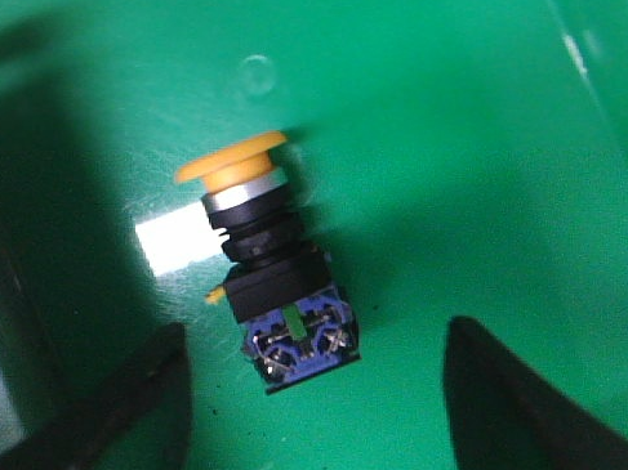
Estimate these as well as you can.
Q1. From the camera's point of view, is the button at pixel (267, 272) more than 36 centimeters away?
A1. no

Q2. what is distance between the button at pixel (267, 272) and pixel (373, 128)
A2. 6.8 centimeters

Q3. Would you say pixel (177, 198) lies more than 40 centimeters from where the camera is?
A3. no

Q4. How far does pixel (117, 330) lie from the point of view of this shot?
A4. 21.8 centimeters

Q5. I need the actual distance from pixel (199, 34) to pixel (342, 388), not the on-screen one.
A5. 13.0 centimeters

Q6. How far does pixel (373, 128) lie from the point of view of this shot?
A6. 21.3 centimeters

Q7. What's the depth of pixel (271, 106) in this frame?
A7. 21.3 centimeters

Q8. What is the direct line distance between pixel (271, 106) and pixel (177, 198)?
A8. 4.5 centimeters

